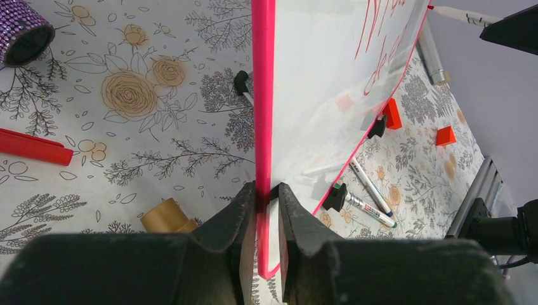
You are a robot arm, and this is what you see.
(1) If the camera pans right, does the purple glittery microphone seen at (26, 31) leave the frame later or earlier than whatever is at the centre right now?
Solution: Earlier.
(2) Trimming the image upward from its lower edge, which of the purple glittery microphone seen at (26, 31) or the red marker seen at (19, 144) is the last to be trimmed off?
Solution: The purple glittery microphone.
